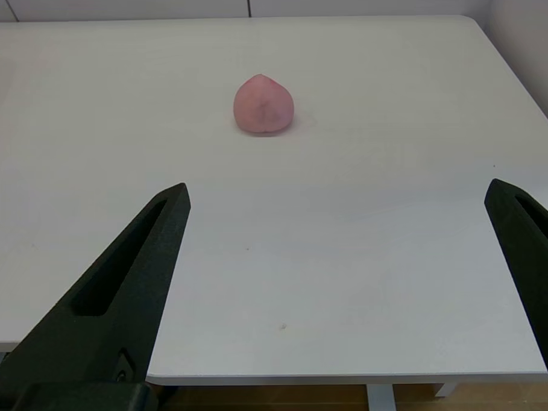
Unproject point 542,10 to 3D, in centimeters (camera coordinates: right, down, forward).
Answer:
(33.6, -24.4, 46.4)

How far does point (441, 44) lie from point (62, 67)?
0.535m

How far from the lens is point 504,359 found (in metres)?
0.230

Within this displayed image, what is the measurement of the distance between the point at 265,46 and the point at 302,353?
1.523 ft

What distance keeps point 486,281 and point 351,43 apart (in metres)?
0.417

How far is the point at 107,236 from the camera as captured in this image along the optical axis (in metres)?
0.330

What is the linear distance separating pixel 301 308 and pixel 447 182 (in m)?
0.185

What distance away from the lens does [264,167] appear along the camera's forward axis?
379 millimetres

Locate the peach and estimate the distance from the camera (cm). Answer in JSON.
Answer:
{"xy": [263, 104], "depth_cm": 39.9}

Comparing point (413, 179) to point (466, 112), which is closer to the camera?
point (413, 179)

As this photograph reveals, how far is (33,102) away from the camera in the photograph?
1.625ft

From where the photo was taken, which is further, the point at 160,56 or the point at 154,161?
the point at 160,56

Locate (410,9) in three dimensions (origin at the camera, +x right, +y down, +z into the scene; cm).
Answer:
(22.2, -31.7, 61.8)

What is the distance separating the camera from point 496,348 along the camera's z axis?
0.236 meters

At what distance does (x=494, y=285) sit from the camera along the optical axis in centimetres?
26.8

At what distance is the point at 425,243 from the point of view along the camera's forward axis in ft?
0.979

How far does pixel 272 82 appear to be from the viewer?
0.410 m

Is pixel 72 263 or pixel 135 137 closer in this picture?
pixel 72 263
